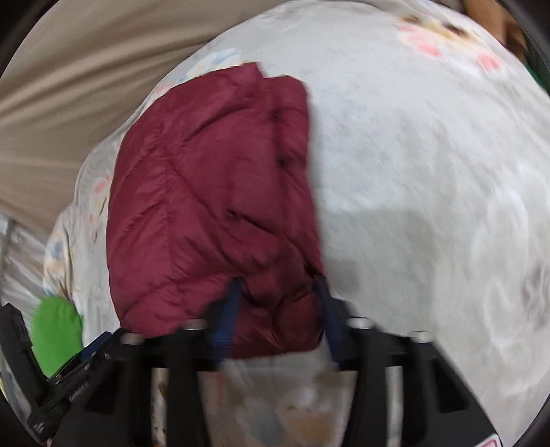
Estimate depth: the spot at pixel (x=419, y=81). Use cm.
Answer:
15.6 centimeters
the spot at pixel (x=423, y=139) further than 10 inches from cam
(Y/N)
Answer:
N
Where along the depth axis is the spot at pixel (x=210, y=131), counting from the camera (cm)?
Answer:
16.7 centimeters
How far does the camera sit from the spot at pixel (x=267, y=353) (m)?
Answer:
0.132 meters
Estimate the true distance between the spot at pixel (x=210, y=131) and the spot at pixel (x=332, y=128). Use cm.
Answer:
12.1 centimeters
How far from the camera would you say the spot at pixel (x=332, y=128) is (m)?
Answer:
0.196 meters
